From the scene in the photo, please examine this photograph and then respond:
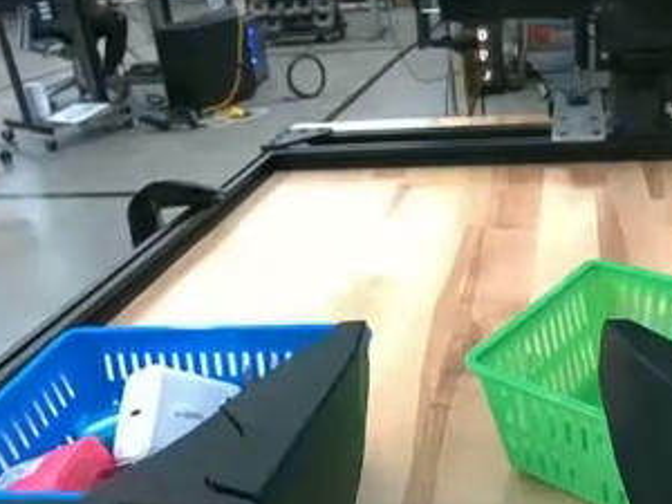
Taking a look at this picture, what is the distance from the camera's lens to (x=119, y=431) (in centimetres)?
30.6

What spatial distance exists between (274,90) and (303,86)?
19.1cm

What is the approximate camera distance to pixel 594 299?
1.131 feet

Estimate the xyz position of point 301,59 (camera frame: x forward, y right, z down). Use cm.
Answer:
(494.3, -22.5, -131.3)

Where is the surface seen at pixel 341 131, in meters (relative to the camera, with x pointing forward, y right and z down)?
(0.776, 0.008, -0.130)

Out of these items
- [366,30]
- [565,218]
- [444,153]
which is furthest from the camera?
[366,30]

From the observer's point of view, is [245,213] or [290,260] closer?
[290,260]

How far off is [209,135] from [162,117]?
41.6 cm

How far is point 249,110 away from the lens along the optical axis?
14.400 feet

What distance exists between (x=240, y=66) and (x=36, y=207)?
1.536 metres

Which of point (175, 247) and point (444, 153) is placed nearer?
point (175, 247)

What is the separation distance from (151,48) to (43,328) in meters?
4.717

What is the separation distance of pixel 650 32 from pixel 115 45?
4.562 m

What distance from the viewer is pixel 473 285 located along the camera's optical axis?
18.33 inches

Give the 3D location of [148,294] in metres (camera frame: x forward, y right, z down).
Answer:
(0.526, -0.128, 0.029)

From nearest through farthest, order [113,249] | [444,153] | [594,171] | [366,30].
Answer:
[594,171] < [444,153] < [113,249] < [366,30]

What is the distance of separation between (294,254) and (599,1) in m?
0.400

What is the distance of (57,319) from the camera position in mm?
476

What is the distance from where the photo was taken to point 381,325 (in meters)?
0.438

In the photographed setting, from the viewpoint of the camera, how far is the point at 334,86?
177.98 inches

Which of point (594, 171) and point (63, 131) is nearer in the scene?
point (594, 171)

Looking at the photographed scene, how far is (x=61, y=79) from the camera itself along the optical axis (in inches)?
179.69

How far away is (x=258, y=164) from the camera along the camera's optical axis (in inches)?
28.31
